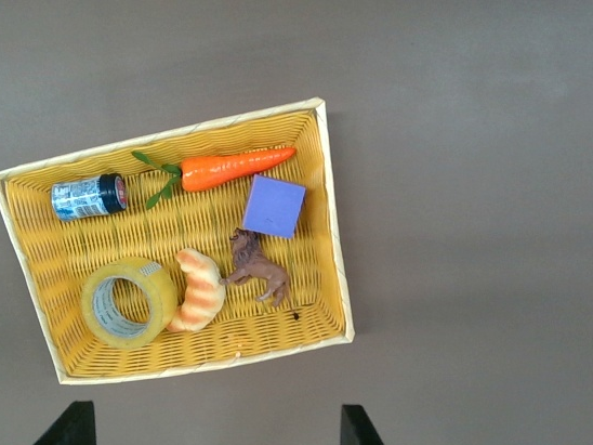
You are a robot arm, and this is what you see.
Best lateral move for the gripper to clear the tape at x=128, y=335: right.
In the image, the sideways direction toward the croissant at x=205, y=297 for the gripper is left.
